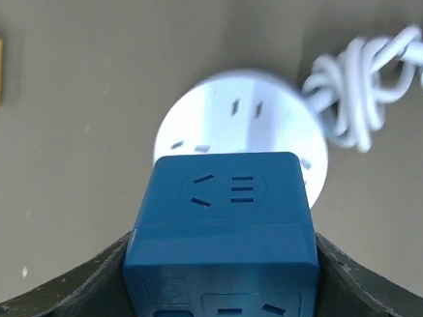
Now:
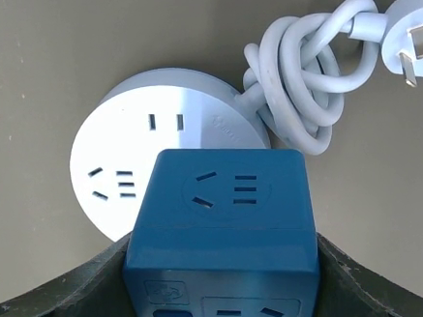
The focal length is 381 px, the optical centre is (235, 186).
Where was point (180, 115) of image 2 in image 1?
[259, 105]
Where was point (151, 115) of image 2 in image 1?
[235, 102]
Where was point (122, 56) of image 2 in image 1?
[203, 60]
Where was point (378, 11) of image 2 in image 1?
out of view
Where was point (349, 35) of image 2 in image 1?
[401, 57]
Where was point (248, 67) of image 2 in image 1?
[309, 76]
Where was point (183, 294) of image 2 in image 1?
moved
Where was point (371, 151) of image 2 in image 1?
[405, 156]
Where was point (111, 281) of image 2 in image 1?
on the gripper
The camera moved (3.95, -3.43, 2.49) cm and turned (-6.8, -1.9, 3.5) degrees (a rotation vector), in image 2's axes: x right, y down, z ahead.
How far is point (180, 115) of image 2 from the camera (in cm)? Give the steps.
Match in image 1: (259, 105)
Lens distortion: small
Without the rotation = (259, 105) rotated by (6.8, 1.9, -3.5) degrees = (266, 54)
Disparity in x = 266 - 180 = 86 px
Pixels from centre = 266 - 235 = 31 px
Depth = (focal length * move right - pixels from centre * move ahead) / disparity = (381 * 3.95 - 31 * 2.49) / 86 = (1504.95 - 77.19) / 86 = 1427.76 / 86 = 16.6 cm
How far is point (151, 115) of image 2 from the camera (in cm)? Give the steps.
Match in image 1: (235, 102)
Lens distortion: small
Without the rotation = (235, 102) rotated by (6.8, 1.9, -3.5) degrees = (241, 53)
Disparity in x = 241 - 151 = 90 px
Pixels from centre = 241 - 235 = 6 px
Depth = (focal length * move right - pixels from centre * move ahead) / disparity = (381 * 3.95 - 6 * 2.49) / 90 = (1504.95 - 14.94) / 90 = 1490.01 / 90 = 16.6 cm
